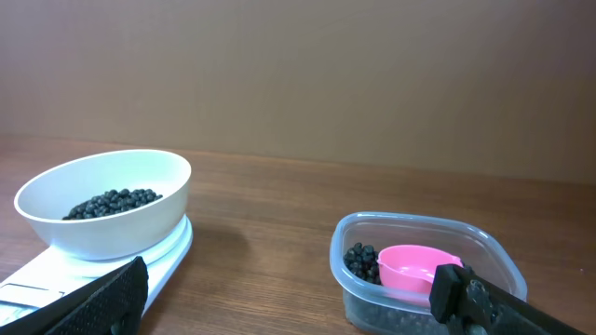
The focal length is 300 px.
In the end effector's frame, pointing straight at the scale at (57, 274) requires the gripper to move down.
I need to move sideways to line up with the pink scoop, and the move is 113 millimetres right.
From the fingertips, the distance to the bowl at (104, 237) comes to 251 millimetres.
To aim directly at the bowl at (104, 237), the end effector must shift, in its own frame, down.
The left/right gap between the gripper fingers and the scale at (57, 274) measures 244 millimetres left.
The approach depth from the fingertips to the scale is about 159 millimetres.
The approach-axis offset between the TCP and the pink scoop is 165 millimetres.
